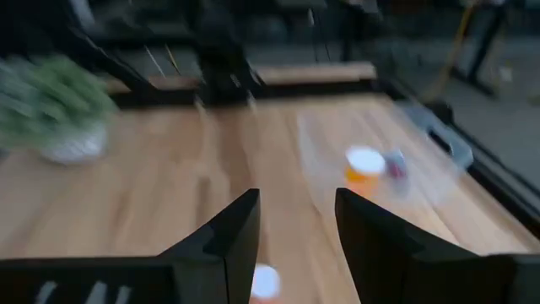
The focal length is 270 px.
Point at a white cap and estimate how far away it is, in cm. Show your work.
Pixel: (364, 157)
Endpoints: (348, 160), (385, 160)
Span in the image = 385 − 348 = 37 px
Real span ≈ 4.5 cm
Distance from the camera = focal length × real span ÷ span in the image = 270 × 4.5 ÷ 37 = 32.8 cm
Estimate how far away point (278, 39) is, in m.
3.304
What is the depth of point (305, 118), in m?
0.529
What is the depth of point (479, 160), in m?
0.405
